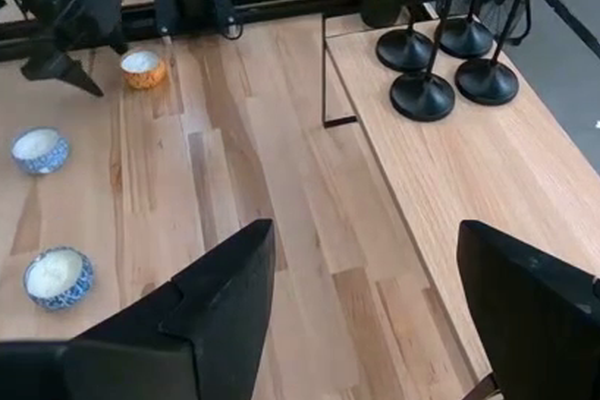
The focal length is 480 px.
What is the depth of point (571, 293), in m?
0.069
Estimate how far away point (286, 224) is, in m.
0.575
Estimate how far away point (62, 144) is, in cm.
60.4
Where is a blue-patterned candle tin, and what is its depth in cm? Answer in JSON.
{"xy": [65, 255], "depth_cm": 50.0}
